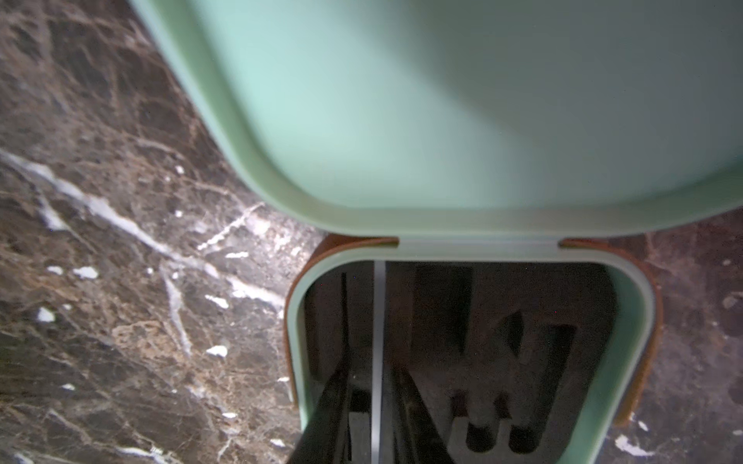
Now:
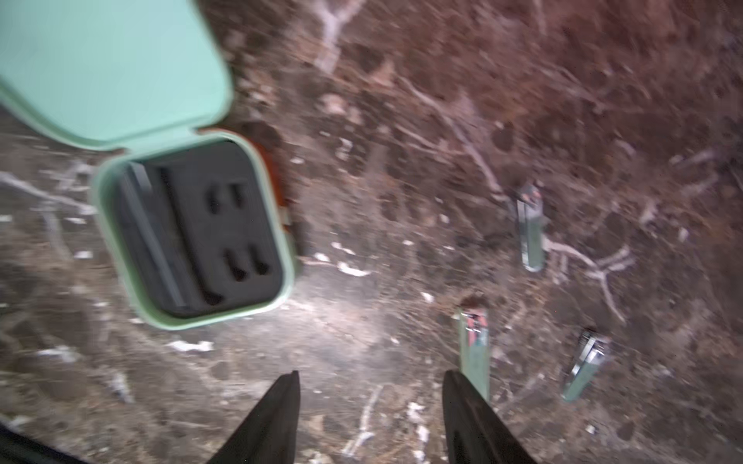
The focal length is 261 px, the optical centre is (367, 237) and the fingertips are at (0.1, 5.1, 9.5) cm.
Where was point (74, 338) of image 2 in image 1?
[174, 444]
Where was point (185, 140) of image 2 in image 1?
[522, 250]
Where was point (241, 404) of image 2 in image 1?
out of view
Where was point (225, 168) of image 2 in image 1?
[557, 301]
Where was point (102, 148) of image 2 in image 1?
[344, 230]
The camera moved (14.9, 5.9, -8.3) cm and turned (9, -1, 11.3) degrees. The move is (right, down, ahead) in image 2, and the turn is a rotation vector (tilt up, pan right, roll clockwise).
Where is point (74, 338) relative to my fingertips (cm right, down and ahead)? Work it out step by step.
Match in image 1: (174, 444)
Lens distortion: small
Corrected for the turn = (174, 444) rotated by (-9, 1, -11.3) degrees = (204, 559)
Parallax in y = 559 - 338 = 221 px
Pixels from centre = 559 - 237 = 322 px
Depth = (focal length * move down - pixels from centre * move ahead) / parallax = (261 * 5.9 - 322 * (-8.3)) / 221 = (1539.9 - (-2672.6)) / 221 = 4212.5 / 221 = 19.1 cm
Right of the camera: about -21.6 cm
Down from the camera: about 6.9 cm
Offset = (right, down, depth) - fingertips = (-21.6, 6.9, 19.1) - (0.1, 5.1, 9.5) = (-21.7, 1.8, 9.6) cm
If I closed now, would that point be between the fingertips? no
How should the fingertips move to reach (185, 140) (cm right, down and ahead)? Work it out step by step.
Match in image 1: (522, 250)
Lens distortion: small
Corrected for the turn = (522, 250) rotated by (-9, 1, -11.3) degrees = (534, 260)
Parallax in x = 534 - 185 = 349 px
Pixels from centre = 534 - 367 = 167 px
Depth = (focal length * move right - pixels from centre * move ahead) / parallax = (261 * 14.9 - 167 * (-8.3)) / 349 = (3888.9 - (-1386.1)) / 349 = 5275 / 349 = 15.1 cm
Right of the camera: about -10.6 cm
Down from the camera: about -5.2 cm
Offset = (right, down, depth) - fingertips = (-10.6, -5.2, 15.1) - (0.1, 5.1, 9.5) = (-10.7, -10.3, 5.6) cm
If I closed now, would that point be between the fingertips? no
